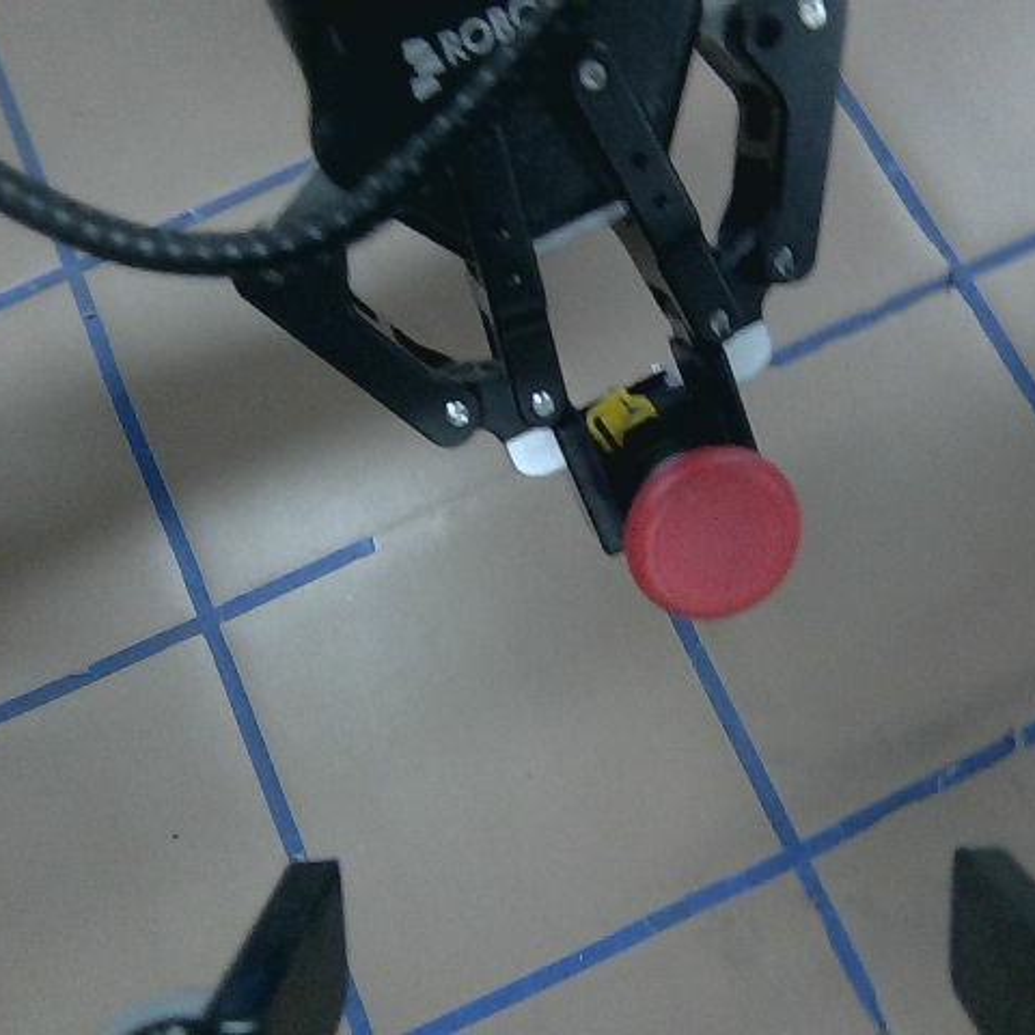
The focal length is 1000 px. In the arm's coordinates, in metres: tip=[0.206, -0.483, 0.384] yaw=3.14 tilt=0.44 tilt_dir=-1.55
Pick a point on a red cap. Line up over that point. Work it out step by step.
Red cap: pixel (714, 529)
Going straight down, the gripper lands at: (606, 868)
Offset right in the image ≈ 0.022 m
Offset up in the image ≈ 0.074 m
Image right, in the arm's axes = (cos(yaw), sin(yaw)) = (cos(3.14), sin(3.14)) = (-1.000, 0.002)
Image up, in the arm's axes = (-sin(yaw), cos(yaw)) = (-0.002, -1.000)
Move = offset right × image right + offset up × image up = 0.022 × (-1.000, 0.002) + 0.074 × (-0.002, -1.000) = (-0.022, -0.074) m
New position = tip + move = (0.206, -0.483) + (-0.022, -0.074) = (0.184, -0.557) m
Distance to move = √((-0.022)² + (-0.074)²) = 0.077 m
Lined up to begin with (within 0.02 m)? 0.077 ≥ 0.02, so no
